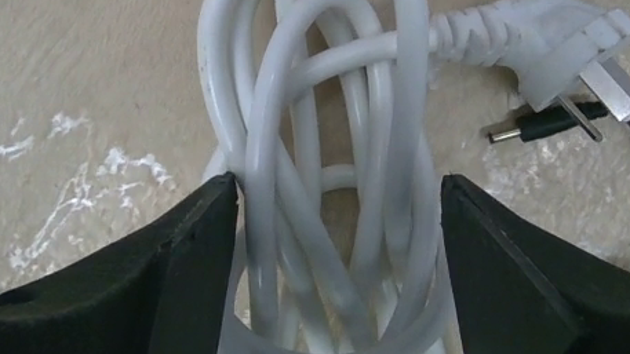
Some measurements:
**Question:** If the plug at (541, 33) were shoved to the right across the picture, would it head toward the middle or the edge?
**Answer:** The edge.

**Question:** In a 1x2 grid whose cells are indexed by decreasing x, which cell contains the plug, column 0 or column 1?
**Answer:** Column 0.

